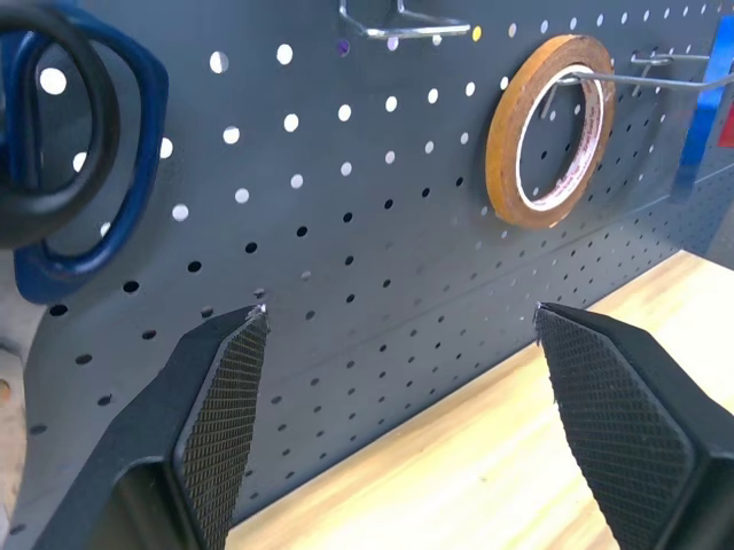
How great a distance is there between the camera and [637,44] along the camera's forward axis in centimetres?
27.3

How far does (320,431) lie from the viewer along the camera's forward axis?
28.7 centimetres

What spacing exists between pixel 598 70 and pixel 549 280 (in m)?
0.166

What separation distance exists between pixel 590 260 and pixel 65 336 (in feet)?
1.237

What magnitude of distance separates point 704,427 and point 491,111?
0.198 m

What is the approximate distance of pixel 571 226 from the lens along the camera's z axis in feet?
1.107

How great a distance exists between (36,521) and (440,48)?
0.897 feet

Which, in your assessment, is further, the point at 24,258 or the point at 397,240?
the point at 397,240

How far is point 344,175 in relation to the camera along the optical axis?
0.194 meters

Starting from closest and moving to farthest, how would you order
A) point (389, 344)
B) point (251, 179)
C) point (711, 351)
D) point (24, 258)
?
point (24, 258) → point (251, 179) → point (389, 344) → point (711, 351)

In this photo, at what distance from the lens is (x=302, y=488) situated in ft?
0.952

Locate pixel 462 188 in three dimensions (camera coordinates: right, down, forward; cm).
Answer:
(5.1, -4.8, 24.4)

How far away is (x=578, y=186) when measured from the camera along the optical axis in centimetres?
28.0

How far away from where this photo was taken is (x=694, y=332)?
411mm

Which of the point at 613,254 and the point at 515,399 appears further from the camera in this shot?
the point at 613,254

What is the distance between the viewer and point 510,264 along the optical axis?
0.314m

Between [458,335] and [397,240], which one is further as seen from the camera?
[458,335]

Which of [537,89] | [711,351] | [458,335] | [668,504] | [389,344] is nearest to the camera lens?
[668,504]

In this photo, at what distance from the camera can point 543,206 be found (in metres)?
0.265

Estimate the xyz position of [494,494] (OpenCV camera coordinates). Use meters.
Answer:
(0.082, 0.140, 0.289)

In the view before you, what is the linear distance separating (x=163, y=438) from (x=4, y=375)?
0.113m

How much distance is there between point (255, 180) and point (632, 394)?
14.2cm

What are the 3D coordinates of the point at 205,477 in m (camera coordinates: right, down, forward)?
(-0.024, 0.030, 0.066)
